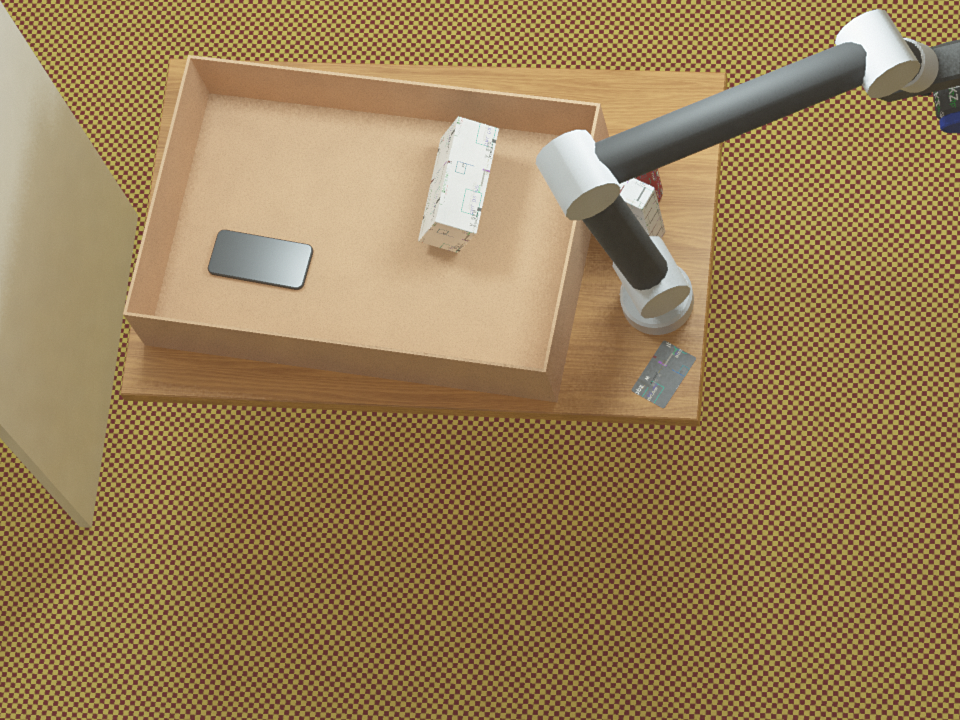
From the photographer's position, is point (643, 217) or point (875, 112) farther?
point (875, 112)

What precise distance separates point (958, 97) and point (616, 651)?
1125 millimetres

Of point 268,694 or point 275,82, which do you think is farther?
point 268,694

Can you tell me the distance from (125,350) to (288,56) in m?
0.577

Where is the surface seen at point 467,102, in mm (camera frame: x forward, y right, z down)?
(4441, -18, -362)

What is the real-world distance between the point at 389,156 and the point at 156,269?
37.0 centimetres

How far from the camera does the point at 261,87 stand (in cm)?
453.7

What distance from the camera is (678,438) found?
16.302ft

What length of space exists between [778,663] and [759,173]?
0.818m

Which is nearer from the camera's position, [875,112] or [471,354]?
[471,354]

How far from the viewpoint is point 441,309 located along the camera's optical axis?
4.419 metres

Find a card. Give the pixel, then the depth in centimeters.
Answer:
(663,374), 433.6 centimeters

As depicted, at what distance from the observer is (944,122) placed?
4211 mm

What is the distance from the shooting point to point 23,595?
504.5cm

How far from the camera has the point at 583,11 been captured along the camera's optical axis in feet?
17.254

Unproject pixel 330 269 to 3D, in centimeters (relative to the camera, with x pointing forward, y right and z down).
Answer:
(446.7, -21.2, -12.8)

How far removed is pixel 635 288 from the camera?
167.70 inches

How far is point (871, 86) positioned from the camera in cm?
397.7
